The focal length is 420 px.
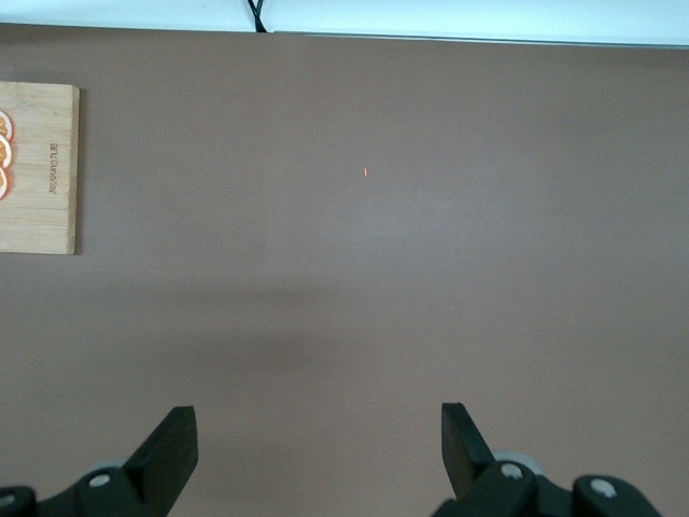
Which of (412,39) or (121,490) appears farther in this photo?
(412,39)

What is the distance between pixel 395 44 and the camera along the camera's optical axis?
58.8cm

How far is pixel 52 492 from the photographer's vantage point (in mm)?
598

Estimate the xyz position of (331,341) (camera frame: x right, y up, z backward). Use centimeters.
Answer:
(-2.3, -11.7, -59.6)

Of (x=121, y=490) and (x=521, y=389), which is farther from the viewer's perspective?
(x=521, y=389)

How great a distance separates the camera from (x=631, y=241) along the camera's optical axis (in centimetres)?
59.3

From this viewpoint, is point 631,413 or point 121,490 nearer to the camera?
point 121,490

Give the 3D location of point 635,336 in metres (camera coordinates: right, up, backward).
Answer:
(0.417, -0.110, -0.596)

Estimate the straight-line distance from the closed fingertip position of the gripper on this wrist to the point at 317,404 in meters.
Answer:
0.459

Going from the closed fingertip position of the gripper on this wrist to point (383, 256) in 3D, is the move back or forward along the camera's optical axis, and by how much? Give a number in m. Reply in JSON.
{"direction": "forward", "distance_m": 0.430}

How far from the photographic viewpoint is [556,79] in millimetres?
589

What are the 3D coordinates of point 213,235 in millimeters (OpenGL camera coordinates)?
(-190, 36, -593)

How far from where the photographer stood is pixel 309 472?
599 mm

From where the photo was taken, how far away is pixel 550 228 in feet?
1.946

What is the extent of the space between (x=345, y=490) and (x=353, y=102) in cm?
55.7

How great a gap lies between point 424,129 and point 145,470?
22.06 inches

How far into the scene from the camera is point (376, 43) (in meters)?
0.588

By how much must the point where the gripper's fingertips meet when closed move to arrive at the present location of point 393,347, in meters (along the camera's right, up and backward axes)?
(0.077, -0.065, -0.433)

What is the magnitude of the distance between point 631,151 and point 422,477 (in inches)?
21.94

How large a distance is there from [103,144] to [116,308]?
235 mm

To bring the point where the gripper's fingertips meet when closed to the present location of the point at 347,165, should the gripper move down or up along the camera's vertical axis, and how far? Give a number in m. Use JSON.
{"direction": "up", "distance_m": 0.194}

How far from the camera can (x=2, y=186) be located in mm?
575

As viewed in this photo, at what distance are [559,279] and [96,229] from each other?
0.668 meters

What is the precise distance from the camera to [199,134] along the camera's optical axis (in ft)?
1.938

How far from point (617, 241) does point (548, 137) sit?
7.08 inches
